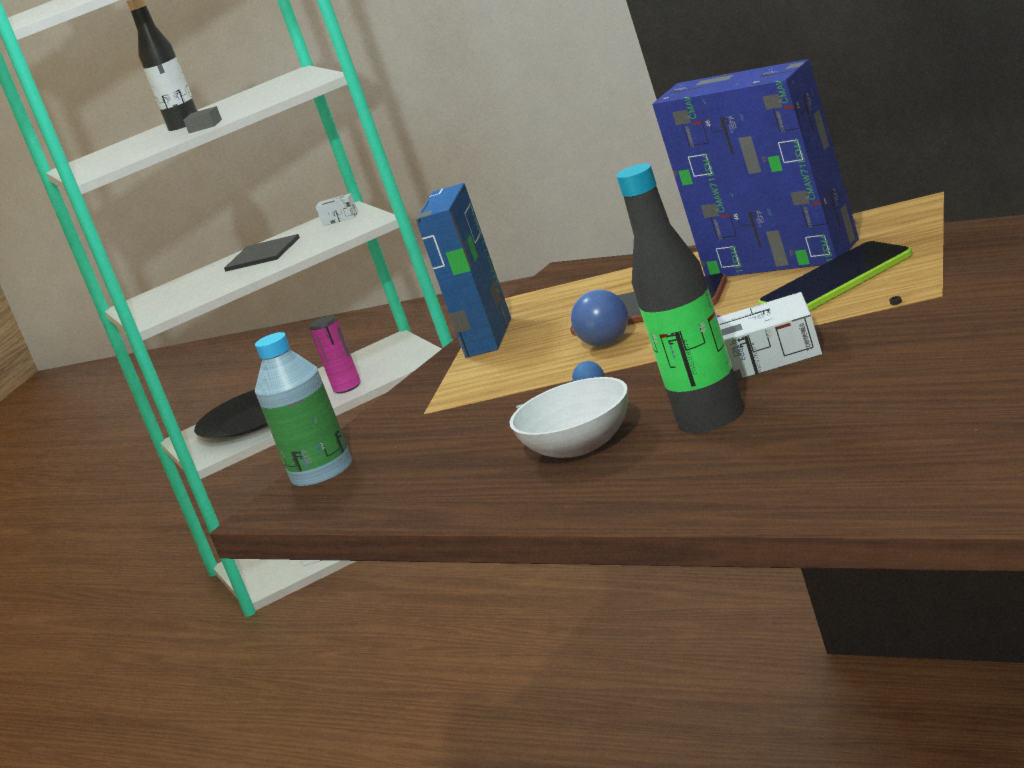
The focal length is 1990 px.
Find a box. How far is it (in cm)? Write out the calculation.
Position in the image: (757, 170)
Edge pixels: (728, 74), (783, 269)
Size in pixels = sqrt((783 - 728)^2 + (269 - 74)^2) = 203 px
Actual size: about 20.3 cm
Distance = focal length * actual size / size in pixels = 1990 * 20.3 / 203 = 199.0 cm
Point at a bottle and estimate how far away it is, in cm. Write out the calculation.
Position in the image: (678, 312)
Edge pixels: (632, 166), (714, 428)
Size in pixels = sqrt((714 - 632)^2 + (428 - 166)^2) = 275 px
Actual size: about 23.6 cm
Distance = focal length * actual size / size in pixels = 1990 * 23.6 / 275 = 170.8 cm
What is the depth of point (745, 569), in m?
3.09
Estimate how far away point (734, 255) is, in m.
2.03
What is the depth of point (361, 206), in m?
3.67
